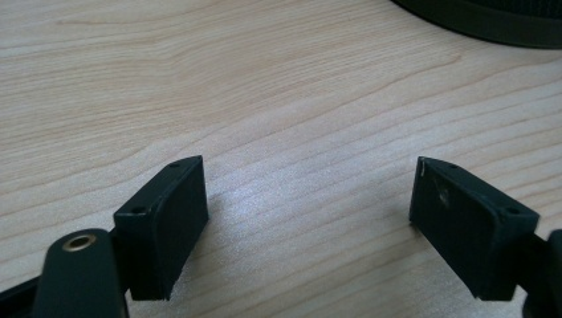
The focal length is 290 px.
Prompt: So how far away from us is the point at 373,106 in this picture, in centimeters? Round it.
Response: The point at 373,106 sits about 13cm away.

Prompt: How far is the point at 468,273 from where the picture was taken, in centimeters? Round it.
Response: Roughly 7cm.

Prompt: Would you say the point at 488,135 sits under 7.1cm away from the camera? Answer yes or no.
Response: No.

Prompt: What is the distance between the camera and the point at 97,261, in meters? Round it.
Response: Depth: 0.05m.

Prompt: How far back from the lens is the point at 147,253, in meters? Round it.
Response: Close to 0.06m.

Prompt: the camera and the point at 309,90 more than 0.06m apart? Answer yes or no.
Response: Yes.

